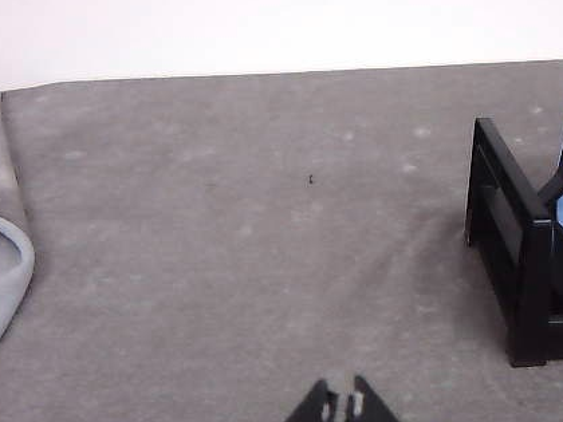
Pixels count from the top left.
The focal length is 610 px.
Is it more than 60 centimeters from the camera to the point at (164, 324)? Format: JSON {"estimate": false}
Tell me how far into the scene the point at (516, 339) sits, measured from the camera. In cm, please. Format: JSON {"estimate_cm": 27.3}
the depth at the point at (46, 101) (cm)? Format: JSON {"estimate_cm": 70.1}
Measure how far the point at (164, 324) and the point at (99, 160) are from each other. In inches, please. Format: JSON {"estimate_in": 9.9}
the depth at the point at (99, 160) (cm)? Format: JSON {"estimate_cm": 54.4}
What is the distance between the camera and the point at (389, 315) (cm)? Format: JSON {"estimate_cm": 32.0}
